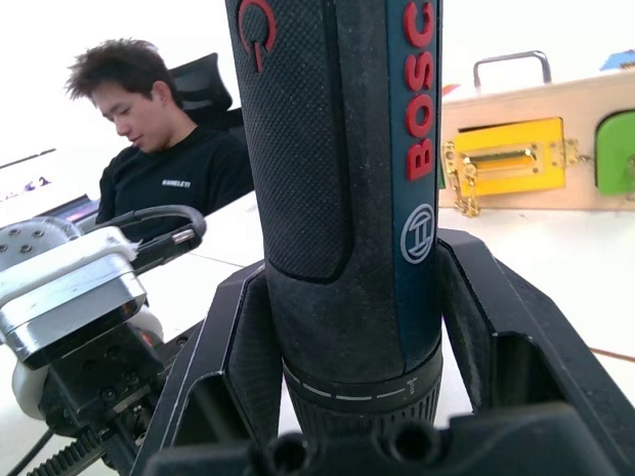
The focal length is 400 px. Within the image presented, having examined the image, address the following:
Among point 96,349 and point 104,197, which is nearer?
point 96,349

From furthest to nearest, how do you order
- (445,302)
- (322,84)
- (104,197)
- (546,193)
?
(104,197)
(546,193)
(445,302)
(322,84)

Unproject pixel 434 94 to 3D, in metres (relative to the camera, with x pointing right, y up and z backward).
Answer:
(0.019, 0.023, -0.065)

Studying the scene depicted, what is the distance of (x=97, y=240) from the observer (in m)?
0.14

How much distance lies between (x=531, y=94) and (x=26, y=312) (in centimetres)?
40.9

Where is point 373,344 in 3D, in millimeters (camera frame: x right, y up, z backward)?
(10, -20, -74)

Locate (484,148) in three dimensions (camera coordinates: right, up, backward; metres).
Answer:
(0.168, 0.090, -0.401)

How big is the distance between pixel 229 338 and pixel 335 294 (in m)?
0.02

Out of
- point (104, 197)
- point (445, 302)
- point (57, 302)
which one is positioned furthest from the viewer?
point (104, 197)

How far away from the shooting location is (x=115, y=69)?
2.836ft

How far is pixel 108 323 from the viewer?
5.30 inches

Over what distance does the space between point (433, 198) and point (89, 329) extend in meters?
0.12

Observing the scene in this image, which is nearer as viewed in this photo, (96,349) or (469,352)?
(469,352)

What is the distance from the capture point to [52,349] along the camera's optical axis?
12.4 cm

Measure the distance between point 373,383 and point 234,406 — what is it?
0.03 metres

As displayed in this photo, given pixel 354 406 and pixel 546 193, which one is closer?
pixel 354 406

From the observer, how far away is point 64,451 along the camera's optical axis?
159mm

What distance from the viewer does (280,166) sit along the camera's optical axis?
0.06 metres

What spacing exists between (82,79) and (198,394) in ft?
3.33

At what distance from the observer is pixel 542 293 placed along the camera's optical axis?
0.216 ft

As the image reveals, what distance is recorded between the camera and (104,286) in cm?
13.0

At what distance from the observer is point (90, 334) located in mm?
133

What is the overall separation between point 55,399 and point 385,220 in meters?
0.15
